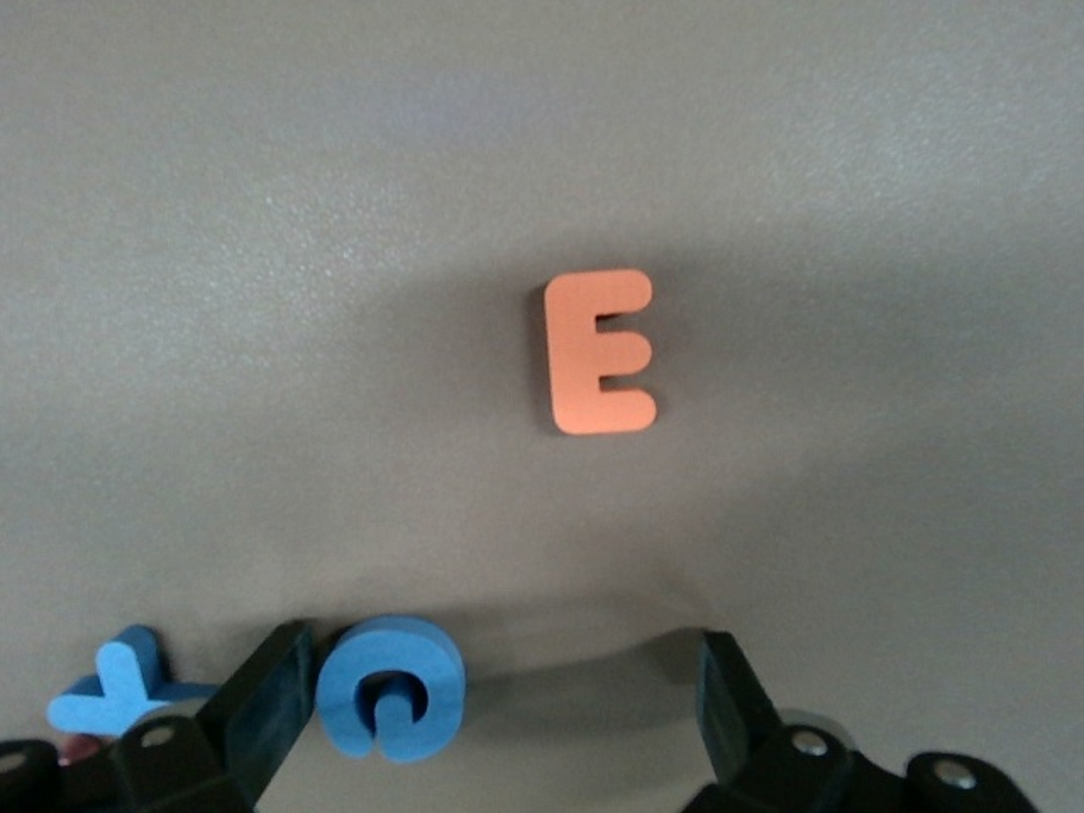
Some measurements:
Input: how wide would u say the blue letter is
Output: It's about 32 millimeters across.
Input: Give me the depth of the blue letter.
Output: The camera is 142 millimeters from the blue letter.
